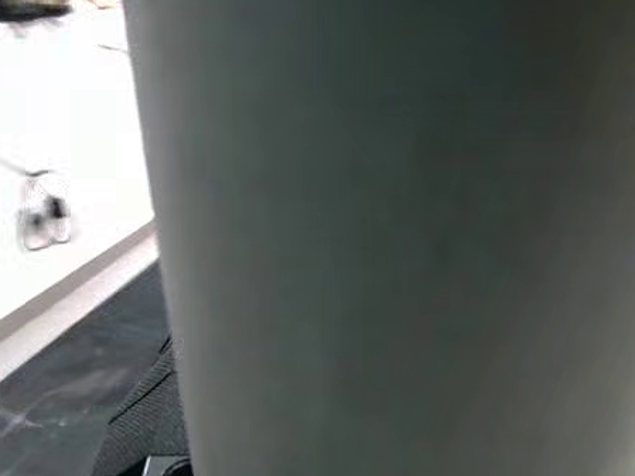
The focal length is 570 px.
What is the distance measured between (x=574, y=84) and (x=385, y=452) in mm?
33

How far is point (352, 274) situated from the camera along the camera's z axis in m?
0.044

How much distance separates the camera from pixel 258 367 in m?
0.051

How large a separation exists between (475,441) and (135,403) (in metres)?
0.047

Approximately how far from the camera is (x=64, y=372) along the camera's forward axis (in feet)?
1.126

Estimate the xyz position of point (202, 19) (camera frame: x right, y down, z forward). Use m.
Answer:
(-0.008, -0.016, 0.041)

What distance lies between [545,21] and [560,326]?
2.2cm

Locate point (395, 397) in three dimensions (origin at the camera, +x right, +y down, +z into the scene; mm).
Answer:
(6, 13, 48)

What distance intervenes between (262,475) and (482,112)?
0.131 feet

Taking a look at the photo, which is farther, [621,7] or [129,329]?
[129,329]

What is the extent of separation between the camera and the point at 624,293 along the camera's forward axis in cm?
4.4

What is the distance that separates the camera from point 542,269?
0.138 feet

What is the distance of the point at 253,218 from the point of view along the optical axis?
45 millimetres

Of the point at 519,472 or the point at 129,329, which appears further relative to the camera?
the point at 129,329

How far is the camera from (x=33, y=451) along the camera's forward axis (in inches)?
11.39

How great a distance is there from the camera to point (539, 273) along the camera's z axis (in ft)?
0.138

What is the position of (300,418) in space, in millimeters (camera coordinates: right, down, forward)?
(-2, 16, 51)

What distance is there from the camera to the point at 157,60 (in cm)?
4.5
